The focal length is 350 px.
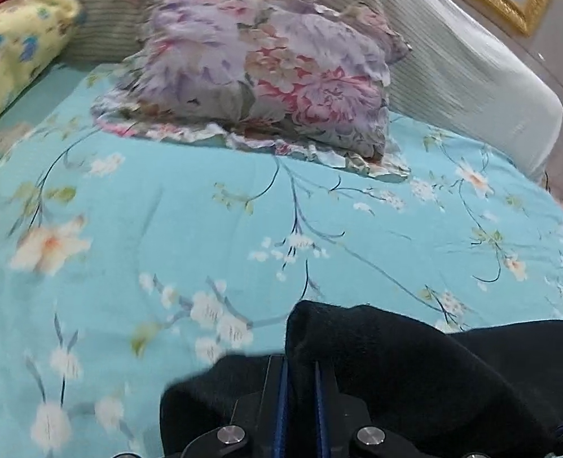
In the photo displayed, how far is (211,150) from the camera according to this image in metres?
0.408

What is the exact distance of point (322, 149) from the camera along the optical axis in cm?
50.2

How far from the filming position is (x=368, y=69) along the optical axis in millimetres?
493

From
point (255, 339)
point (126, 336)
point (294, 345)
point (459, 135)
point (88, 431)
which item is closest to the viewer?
point (294, 345)

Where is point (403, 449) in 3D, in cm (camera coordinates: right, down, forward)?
(2.7, 4.8, 6.2)

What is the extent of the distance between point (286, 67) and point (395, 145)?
247mm

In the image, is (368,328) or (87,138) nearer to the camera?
(368,328)

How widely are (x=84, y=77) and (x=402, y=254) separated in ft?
1.648

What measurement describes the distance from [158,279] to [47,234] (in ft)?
0.343

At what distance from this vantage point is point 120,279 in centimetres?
23.1

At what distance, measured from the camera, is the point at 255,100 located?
434mm

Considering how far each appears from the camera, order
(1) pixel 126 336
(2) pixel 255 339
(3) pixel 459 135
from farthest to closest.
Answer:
(3) pixel 459 135 → (2) pixel 255 339 → (1) pixel 126 336

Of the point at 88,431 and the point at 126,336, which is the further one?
the point at 126,336

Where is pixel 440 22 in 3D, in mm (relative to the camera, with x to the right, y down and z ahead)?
(305, -428, 563)

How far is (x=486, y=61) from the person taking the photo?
64.9 centimetres

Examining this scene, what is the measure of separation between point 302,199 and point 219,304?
0.184 metres

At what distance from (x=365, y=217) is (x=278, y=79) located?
21.4 centimetres

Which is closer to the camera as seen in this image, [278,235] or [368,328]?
[368,328]

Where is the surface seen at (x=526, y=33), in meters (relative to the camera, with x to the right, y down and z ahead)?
(0.747, -0.664, 0.780)

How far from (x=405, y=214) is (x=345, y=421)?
1.393 feet

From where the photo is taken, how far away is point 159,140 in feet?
1.277

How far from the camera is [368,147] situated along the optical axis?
0.523 m

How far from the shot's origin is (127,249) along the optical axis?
0.255 meters
